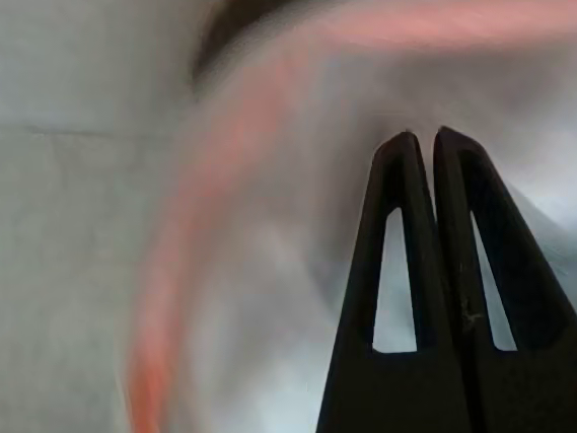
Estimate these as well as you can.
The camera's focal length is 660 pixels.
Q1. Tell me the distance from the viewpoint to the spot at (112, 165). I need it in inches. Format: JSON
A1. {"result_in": 17.1}

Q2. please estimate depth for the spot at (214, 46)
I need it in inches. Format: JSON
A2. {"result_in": 16.1}

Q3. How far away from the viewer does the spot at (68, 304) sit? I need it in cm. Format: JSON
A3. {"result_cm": 48.4}

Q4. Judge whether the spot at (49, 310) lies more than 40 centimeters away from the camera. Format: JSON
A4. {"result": true}

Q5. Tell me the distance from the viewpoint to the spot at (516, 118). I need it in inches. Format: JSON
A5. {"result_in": 5.5}

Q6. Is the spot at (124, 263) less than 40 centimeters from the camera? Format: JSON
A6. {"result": false}

